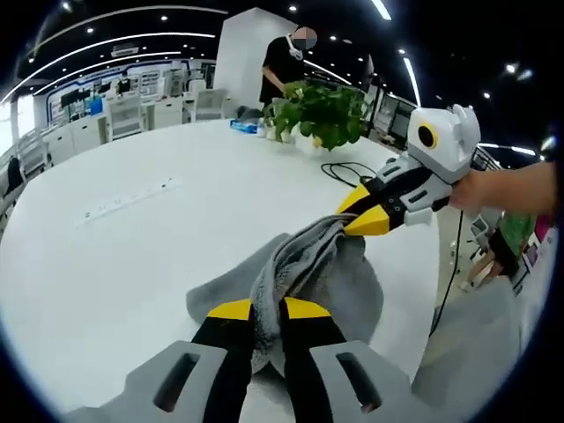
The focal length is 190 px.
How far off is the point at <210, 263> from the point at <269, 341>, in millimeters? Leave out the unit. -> 186
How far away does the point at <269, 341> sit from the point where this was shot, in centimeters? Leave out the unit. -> 8.5
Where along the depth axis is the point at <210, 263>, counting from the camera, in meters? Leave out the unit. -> 0.248
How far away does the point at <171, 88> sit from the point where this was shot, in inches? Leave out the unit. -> 93.1
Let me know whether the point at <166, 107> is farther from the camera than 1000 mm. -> Yes.
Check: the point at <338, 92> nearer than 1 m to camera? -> Yes.
